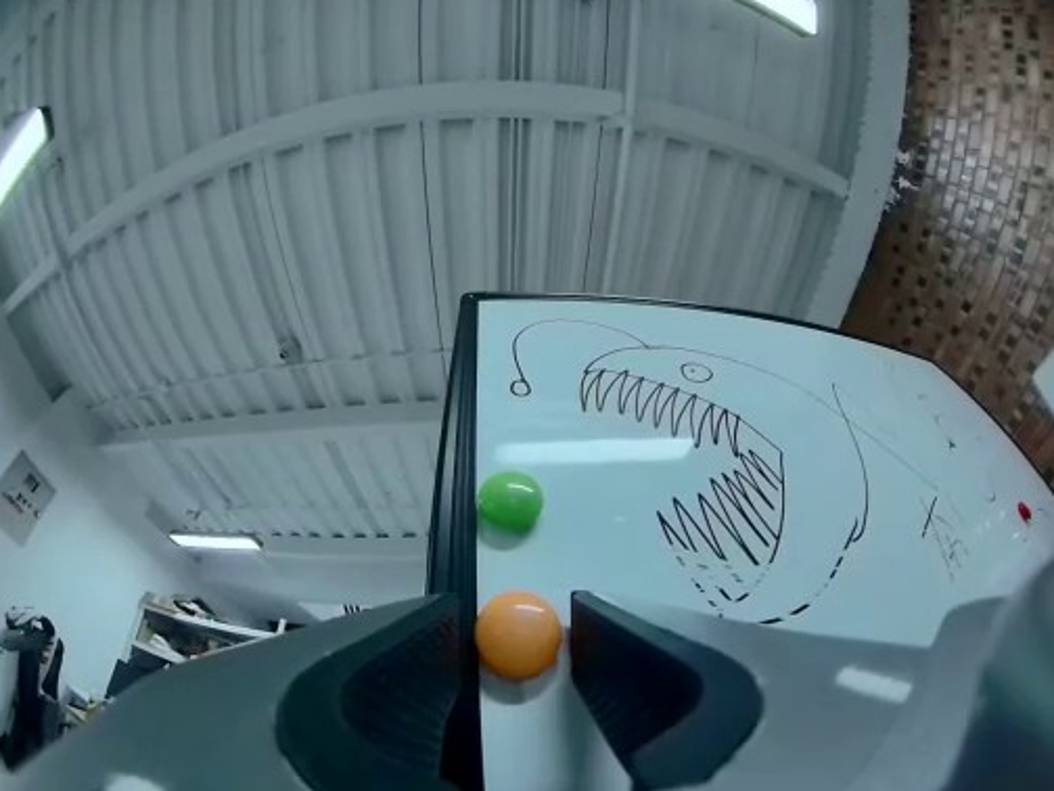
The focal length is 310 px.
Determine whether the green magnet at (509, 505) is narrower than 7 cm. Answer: yes
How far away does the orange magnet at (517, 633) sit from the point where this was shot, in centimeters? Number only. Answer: 10.8
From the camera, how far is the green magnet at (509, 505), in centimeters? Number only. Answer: 13.7
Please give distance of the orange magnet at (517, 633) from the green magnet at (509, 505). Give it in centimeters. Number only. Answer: 5.3
